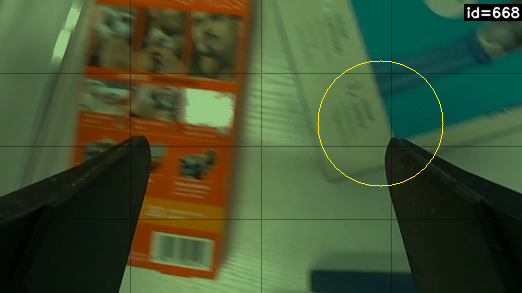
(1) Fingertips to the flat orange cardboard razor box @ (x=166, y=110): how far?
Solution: 4.5 in.
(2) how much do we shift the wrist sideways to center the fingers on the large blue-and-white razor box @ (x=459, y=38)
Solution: 4.2 in right.
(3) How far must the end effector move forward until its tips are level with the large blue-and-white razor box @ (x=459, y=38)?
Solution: 3.3 in.
